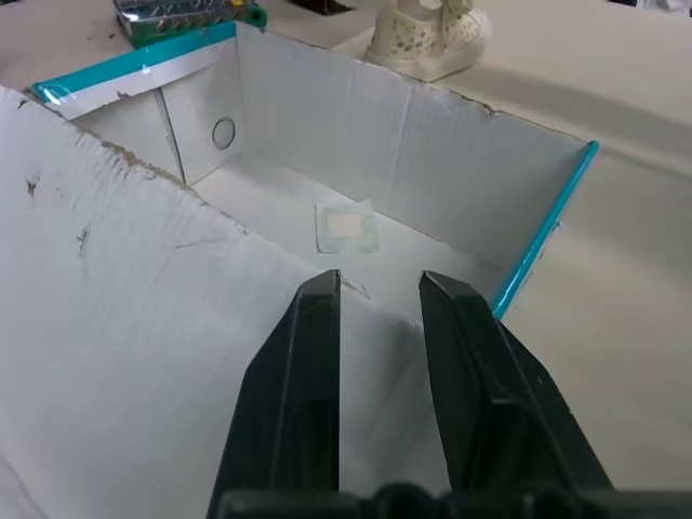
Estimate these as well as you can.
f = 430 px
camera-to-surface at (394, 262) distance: 9.4 in
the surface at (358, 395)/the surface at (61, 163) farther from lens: The surface at (61, 163)
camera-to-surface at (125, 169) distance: 5.1 in
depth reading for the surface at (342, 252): 9.5 in
